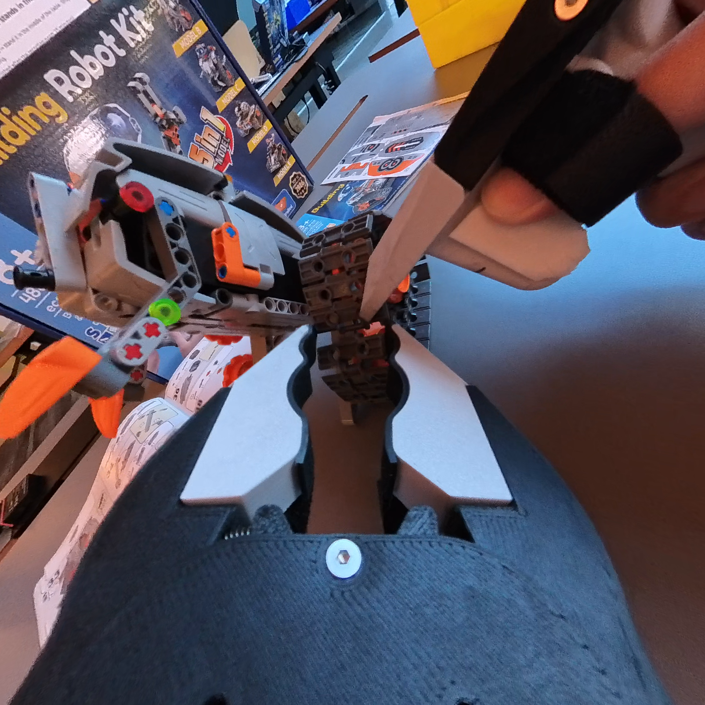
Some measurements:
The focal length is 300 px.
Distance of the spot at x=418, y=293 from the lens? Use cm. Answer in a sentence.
The camera sees the spot at x=418, y=293 at a depth of 18.8 centimetres.
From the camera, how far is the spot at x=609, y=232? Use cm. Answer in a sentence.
The distance between the lens and the spot at x=609, y=232 is 15.5 centimetres.
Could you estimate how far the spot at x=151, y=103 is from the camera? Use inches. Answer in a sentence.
The z-distance from the camera to the spot at x=151, y=103 is 10.5 inches.
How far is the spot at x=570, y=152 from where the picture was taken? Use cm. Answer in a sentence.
Relative to the camera, the spot at x=570, y=152 sits at a depth of 7.2 centimetres.
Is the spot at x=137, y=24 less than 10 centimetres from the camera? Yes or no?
No.
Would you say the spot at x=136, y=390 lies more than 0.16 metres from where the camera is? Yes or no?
Yes.
